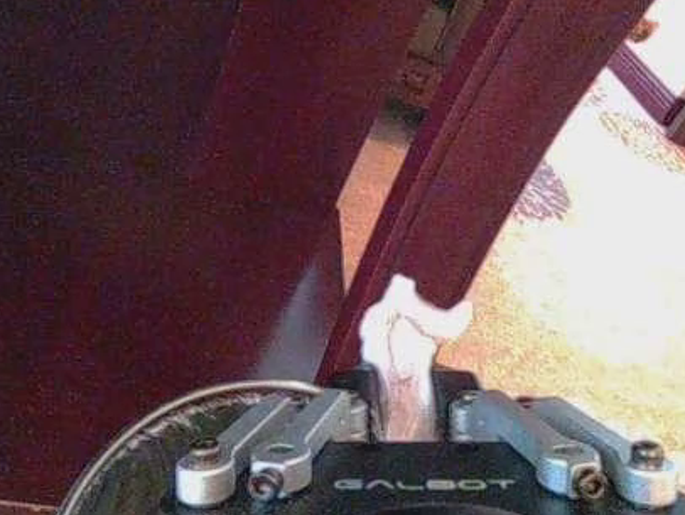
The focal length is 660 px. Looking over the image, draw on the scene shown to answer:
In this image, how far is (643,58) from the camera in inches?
79.33

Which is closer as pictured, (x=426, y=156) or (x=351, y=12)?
(x=426, y=156)

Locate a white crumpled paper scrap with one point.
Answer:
[414, 338]

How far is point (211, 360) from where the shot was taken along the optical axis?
24.40 inches

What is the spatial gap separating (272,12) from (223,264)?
26.5 centimetres

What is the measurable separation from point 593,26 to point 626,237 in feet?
3.390

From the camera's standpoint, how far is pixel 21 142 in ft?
2.357

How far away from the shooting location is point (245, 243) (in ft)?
2.450

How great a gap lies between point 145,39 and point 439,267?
42.1cm

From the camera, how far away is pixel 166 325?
631 millimetres

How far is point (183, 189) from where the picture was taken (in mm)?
769

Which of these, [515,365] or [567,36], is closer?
[567,36]

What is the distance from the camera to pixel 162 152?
2.429ft

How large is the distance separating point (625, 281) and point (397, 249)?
864 millimetres

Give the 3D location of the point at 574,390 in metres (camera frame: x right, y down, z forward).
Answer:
(0.316, 0.181, 0.891)

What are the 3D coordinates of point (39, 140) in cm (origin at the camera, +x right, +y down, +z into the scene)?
(-32.5, -12.6, 71.9)

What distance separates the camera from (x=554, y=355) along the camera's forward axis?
92.4cm

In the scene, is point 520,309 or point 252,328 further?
point 520,309
